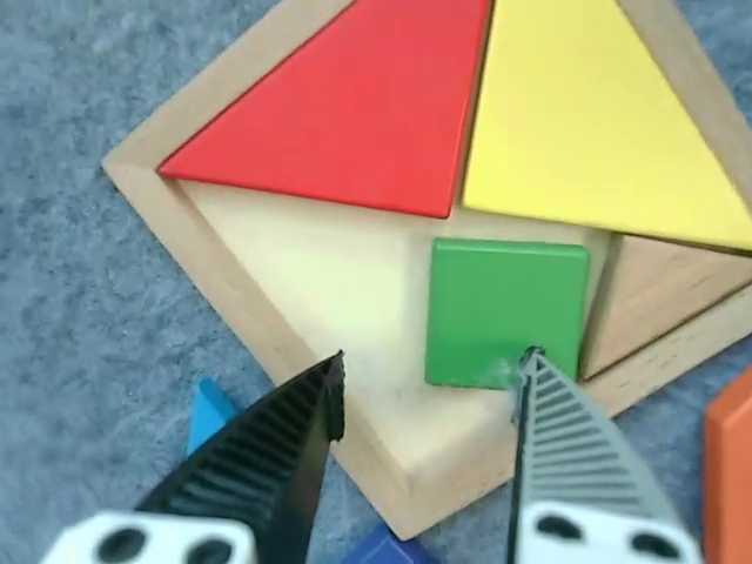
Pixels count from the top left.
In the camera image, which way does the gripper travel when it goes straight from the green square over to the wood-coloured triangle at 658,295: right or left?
right

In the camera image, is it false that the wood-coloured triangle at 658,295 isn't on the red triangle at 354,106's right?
yes

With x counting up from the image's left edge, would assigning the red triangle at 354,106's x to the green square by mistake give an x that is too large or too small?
too small

